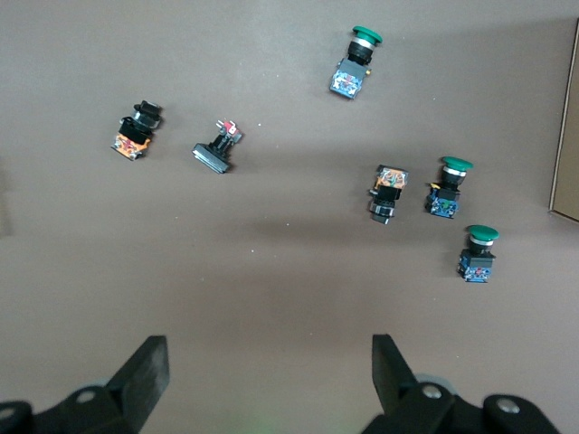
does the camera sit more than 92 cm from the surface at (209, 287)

no

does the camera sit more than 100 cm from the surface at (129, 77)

no

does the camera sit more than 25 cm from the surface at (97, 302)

yes

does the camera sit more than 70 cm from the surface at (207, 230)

no

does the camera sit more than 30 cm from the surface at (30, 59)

yes

